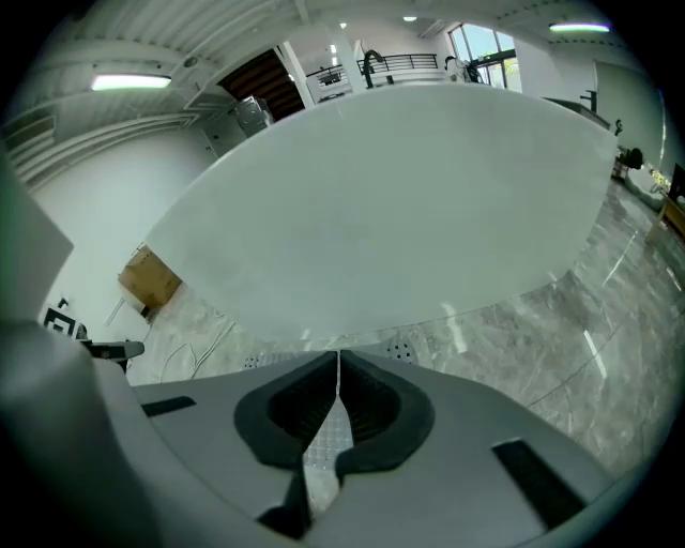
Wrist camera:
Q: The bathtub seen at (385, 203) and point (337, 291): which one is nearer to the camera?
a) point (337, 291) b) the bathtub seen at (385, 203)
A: b
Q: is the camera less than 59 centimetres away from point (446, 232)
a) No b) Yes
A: b
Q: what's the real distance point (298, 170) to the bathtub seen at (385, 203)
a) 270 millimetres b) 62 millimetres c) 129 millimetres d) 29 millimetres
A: c
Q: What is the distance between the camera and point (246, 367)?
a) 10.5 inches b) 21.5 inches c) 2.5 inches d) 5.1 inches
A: b
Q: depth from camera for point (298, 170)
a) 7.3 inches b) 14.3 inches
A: a
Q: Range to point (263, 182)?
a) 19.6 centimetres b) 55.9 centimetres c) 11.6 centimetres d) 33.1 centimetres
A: a
